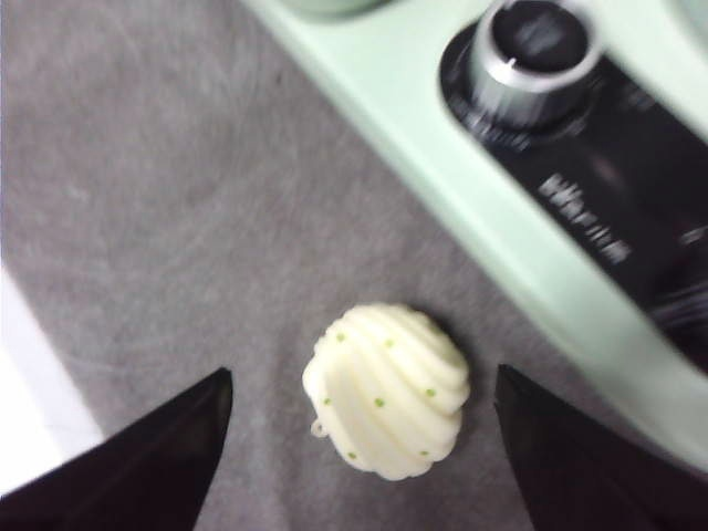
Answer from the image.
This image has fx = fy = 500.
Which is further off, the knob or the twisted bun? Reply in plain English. I think the twisted bun.
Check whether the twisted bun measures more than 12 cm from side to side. no
